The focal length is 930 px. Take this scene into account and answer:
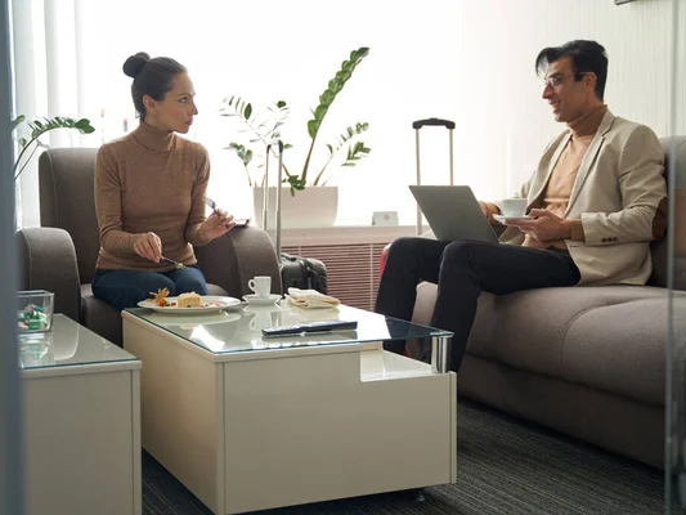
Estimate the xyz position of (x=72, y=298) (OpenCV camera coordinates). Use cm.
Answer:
(-81, 12, 281)

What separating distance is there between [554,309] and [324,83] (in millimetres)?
2493

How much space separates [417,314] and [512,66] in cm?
172

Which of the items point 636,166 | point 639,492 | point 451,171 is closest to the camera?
point 639,492

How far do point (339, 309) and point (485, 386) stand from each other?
0.63 metres

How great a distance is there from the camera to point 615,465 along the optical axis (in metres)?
2.35

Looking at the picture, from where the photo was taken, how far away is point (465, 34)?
4.71 m

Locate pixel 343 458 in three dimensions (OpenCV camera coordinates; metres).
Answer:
(0.00, 0.42, 1.97)

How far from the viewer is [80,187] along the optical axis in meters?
3.26

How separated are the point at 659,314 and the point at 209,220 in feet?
4.67

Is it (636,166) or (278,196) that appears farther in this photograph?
(278,196)

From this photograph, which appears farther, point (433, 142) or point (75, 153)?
point (433, 142)

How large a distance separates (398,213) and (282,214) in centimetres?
91

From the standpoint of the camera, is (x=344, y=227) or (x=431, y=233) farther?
(x=344, y=227)

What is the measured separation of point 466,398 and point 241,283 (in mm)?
841

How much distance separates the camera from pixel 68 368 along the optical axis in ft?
5.77

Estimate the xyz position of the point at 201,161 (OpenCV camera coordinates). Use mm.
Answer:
(-473, -320, 3127)

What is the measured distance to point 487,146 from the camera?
15.0ft

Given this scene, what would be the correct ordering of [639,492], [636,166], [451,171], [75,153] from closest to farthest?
[639,492] < [636,166] < [75,153] < [451,171]

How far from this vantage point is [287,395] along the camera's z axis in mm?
1918

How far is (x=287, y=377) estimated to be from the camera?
191cm

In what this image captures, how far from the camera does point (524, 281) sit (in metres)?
2.71

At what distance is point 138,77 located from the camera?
3023mm
